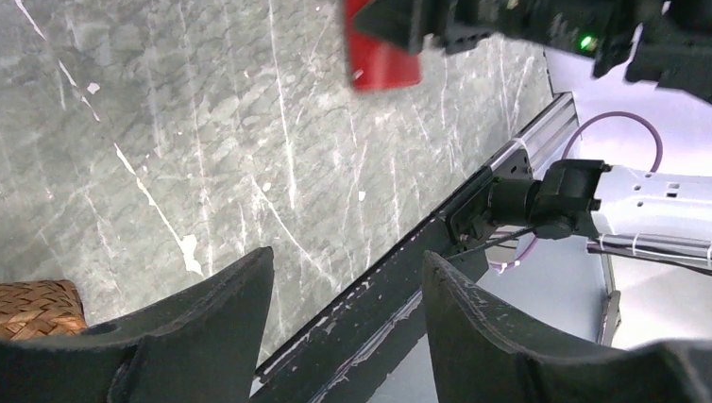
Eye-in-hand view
The z-distance from the camera to the point at [30, 142] is 256 millimetres.
The camera sees the point at [643, 136] at a depth of 657 millimetres.
The camera sees the point at [557, 270] at a depth of 703 millimetres.
Along the camera's viewing axis, the point at [677, 89] is 239 millimetres out.
The point at [30, 142] lies at a distance from the point at [643, 136] of about 788 millimetres.
The vector from the point at [588, 35] to the point at [517, 187] has a length of 281 millimetres.
